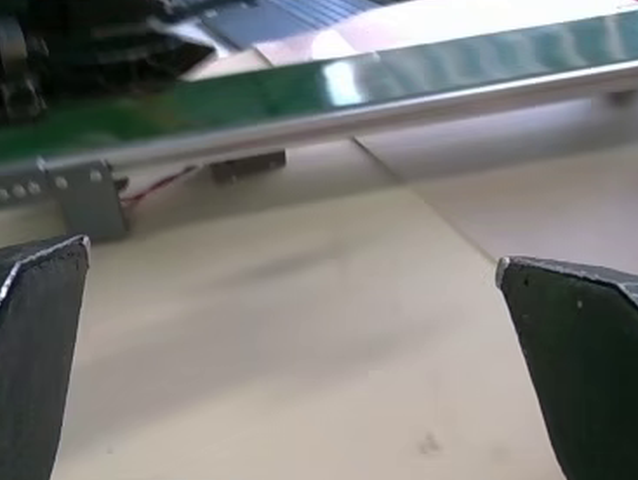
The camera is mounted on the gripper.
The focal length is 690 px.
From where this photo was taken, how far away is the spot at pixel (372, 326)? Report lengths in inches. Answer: 14.9in
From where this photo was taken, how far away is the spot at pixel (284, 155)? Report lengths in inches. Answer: 20.0in
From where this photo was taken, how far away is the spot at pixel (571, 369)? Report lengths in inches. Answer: 3.5in
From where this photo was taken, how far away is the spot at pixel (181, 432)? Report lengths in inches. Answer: 12.5in
